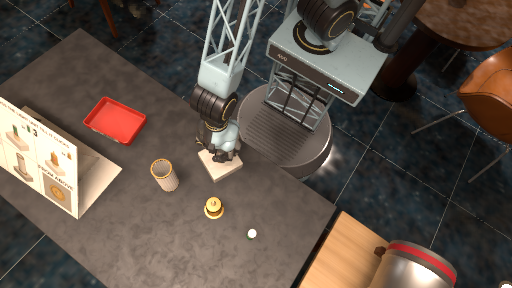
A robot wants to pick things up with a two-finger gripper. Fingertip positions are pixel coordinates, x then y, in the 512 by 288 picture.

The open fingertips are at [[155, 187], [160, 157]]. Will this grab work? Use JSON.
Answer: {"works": true}

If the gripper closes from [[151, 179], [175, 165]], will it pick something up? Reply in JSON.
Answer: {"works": true}

